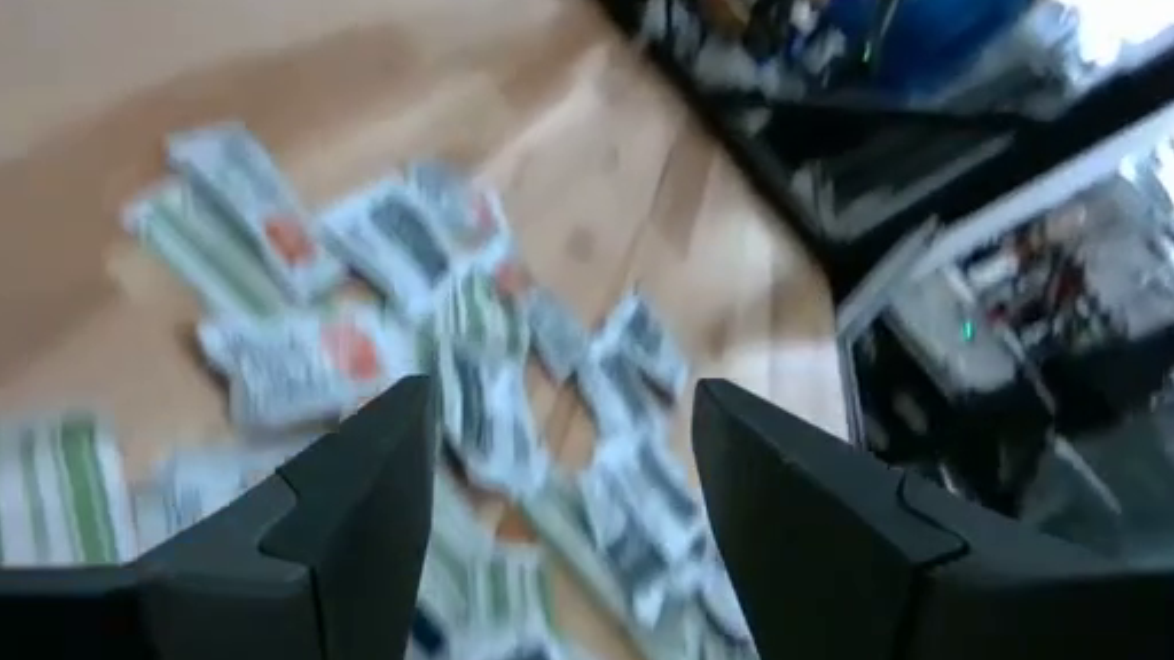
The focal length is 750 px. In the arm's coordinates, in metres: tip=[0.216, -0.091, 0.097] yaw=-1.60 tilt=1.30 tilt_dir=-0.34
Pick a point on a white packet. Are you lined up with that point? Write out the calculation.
White packet: at (221, 161)
Where the gripper would land if it went straight down: (203, 604)
Gap right in the image ~ -0.036 m (measured in the arm's xy plane; from this camera angle, the point appears right of the landing spot)
Gap up in the image ~ 0.125 m
Image right, in the arm's axes = (cos(yaw), sin(yaw)) = (cos(-1.60), sin(-1.60)) = (-0.029, -1.000)
Image up, in the arm's axes = (-sin(yaw), cos(yaw)) = (1.000, -0.029)
Move = gap right * image right + gap up * image up = -0.036 * (-0.029, -1.000) + 0.125 * (1.000, -0.029) = (0.126, 0.032) m
Goal = tip + move = (0.216, -0.091) + (0.126, 0.032) = (0.342, -0.059) m
Distance to move = sqrt(0.126**2 + 0.032**2) = 0.130 m
Lined up (within 0.02 m)? 0.130 >= 0.02, so no
